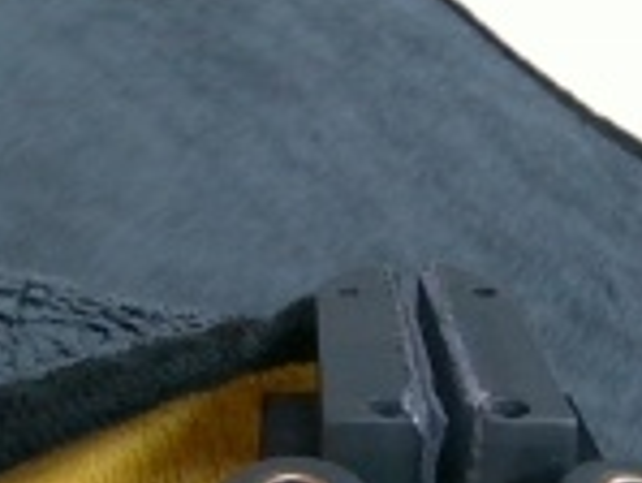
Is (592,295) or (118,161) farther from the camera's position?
(592,295)

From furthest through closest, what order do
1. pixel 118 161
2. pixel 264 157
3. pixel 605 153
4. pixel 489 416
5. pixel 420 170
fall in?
pixel 605 153, pixel 420 170, pixel 264 157, pixel 118 161, pixel 489 416

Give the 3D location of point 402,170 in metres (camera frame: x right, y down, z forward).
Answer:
(0.022, -0.019, 0.250)

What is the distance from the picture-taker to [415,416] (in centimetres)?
7.9

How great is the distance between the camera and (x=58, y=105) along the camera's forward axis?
0.702 feet

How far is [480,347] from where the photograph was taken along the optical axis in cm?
9.0

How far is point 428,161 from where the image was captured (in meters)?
0.258

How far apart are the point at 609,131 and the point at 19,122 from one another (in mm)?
195

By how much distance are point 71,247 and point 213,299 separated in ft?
0.099

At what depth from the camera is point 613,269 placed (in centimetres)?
26.2

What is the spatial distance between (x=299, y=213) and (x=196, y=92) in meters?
0.044

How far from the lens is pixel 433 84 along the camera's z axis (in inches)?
11.37

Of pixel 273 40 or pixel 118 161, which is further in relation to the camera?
pixel 273 40

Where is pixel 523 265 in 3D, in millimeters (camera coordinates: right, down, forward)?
(53, 6, 244)

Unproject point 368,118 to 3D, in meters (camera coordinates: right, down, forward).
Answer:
(0.013, -0.034, 0.261)

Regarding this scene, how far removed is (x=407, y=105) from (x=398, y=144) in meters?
0.021

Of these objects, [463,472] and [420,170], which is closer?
[463,472]

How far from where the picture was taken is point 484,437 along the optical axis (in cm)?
7.8

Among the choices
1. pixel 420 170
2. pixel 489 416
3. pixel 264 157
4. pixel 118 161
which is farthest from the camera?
pixel 420 170

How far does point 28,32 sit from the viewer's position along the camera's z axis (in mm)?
228

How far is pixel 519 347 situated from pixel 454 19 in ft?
0.811

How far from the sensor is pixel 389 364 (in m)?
0.087

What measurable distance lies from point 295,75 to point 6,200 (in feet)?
0.326
